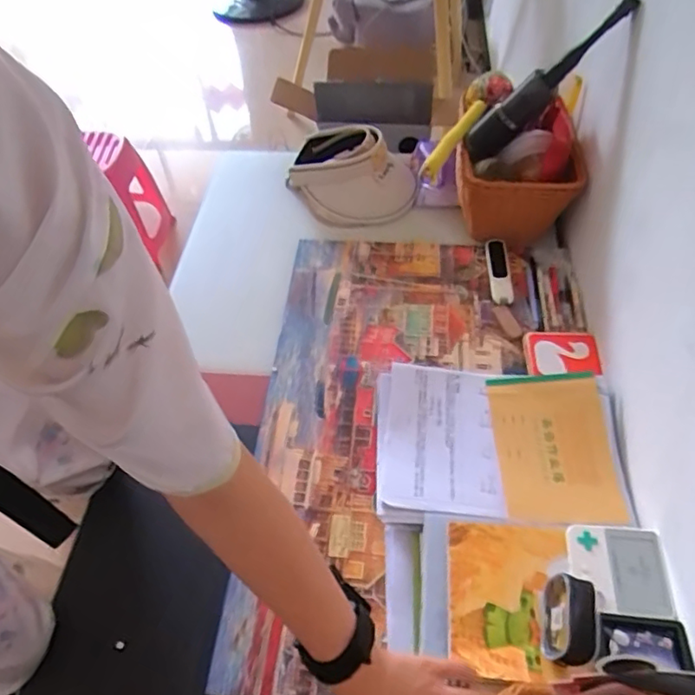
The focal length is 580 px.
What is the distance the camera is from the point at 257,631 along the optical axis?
0.69m

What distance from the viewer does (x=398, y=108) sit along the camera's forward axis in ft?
4.17

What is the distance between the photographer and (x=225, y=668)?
66.6 centimetres

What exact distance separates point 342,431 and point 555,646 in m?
0.38

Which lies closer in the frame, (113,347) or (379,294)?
(113,347)

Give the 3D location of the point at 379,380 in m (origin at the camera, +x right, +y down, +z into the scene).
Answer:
(0.047, 0.048, 0.841)

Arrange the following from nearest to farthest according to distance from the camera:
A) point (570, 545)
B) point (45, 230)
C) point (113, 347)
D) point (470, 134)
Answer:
point (45, 230) → point (113, 347) → point (570, 545) → point (470, 134)

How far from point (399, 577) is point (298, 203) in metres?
0.72

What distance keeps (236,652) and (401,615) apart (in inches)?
7.80

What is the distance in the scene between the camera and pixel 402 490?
0.74 m

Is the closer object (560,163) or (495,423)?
(495,423)

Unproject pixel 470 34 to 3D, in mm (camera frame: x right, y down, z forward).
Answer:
(381, -967, 1795)

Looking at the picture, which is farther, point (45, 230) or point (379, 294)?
point (379, 294)

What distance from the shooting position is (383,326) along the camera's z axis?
95.8cm

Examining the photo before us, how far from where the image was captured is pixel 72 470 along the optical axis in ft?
2.24

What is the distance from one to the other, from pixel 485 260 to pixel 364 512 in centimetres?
50.1

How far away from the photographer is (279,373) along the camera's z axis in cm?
90.7

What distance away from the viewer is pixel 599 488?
73.8 cm

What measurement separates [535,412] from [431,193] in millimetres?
488

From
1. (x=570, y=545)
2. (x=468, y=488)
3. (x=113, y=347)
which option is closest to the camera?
(x=113, y=347)

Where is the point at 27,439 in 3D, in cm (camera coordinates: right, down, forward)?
(-33.2, 9.6, 60.3)

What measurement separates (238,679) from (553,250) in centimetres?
84.4

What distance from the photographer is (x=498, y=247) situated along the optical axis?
3.334 ft
